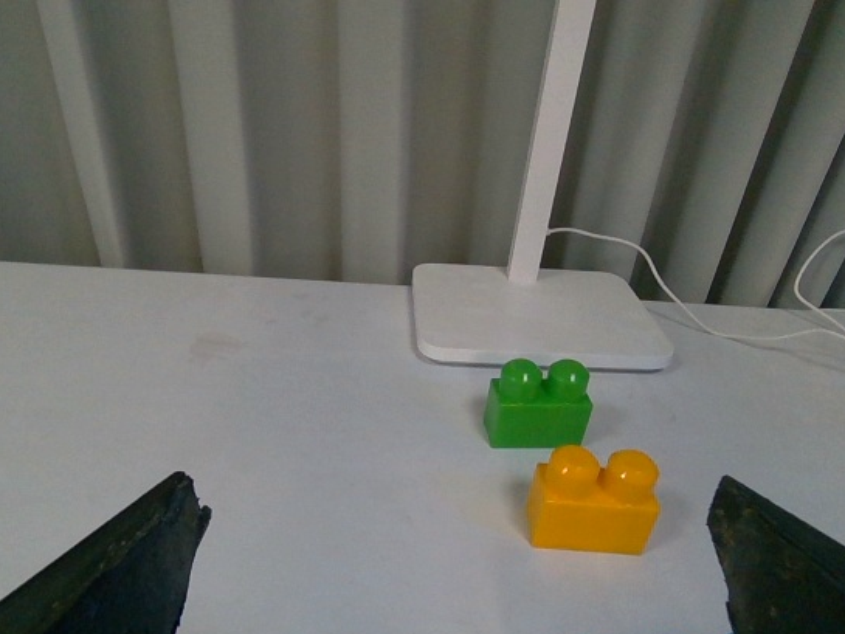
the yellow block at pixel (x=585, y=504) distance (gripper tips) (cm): 25.0
